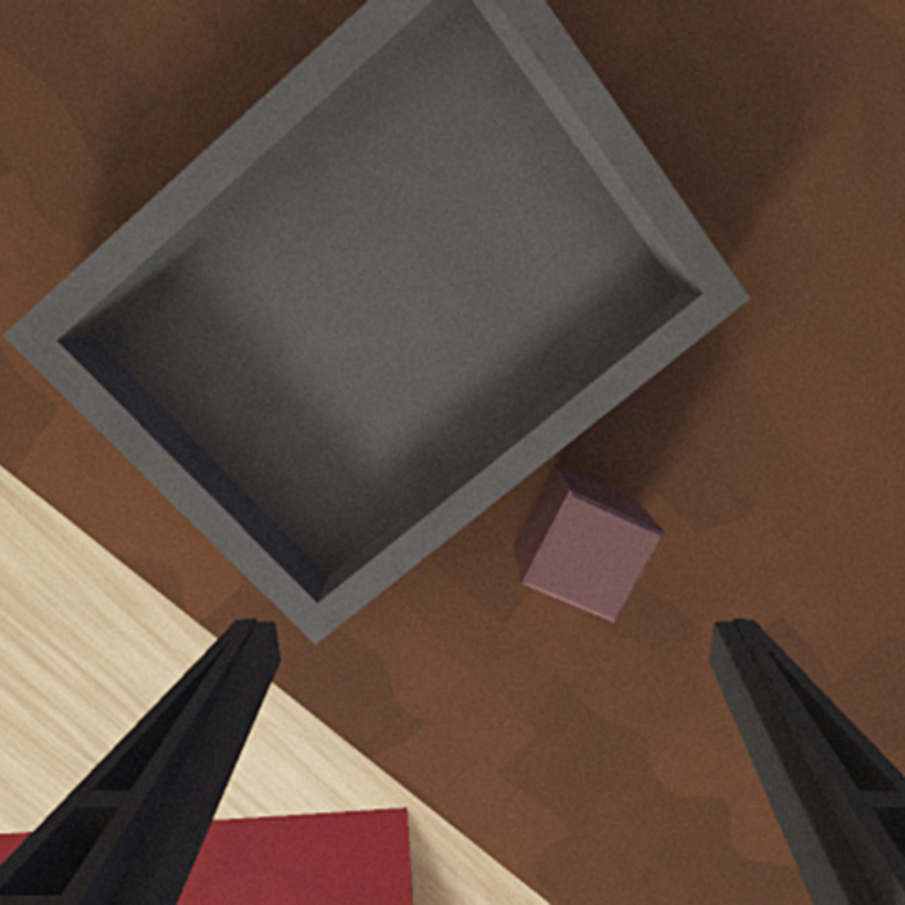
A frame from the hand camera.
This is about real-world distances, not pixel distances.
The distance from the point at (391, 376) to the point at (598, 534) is 4.8 centimetres.
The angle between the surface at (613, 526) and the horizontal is 1 degree.
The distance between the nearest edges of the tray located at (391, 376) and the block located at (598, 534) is 0.7 centimetres.
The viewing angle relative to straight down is 14 degrees.
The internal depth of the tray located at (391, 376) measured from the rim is 1.2 centimetres.
